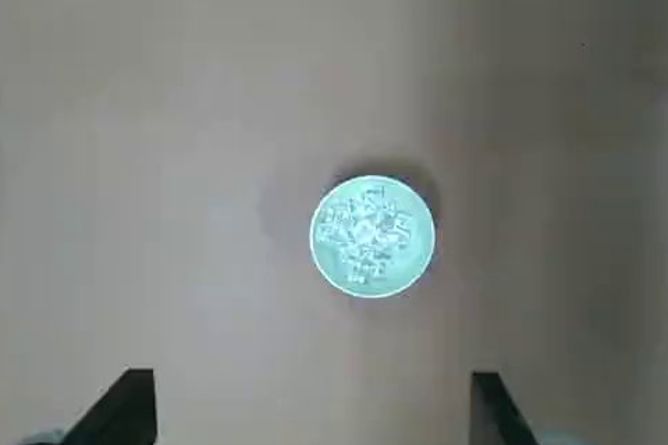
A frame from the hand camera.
Query: Does the pale green bowl measure wider than 10 in across? Yes or no?
Result: No.
Query: How far away from the viewer does the pale green bowl sit (inches)?
Result: I'd say 24.1 in.
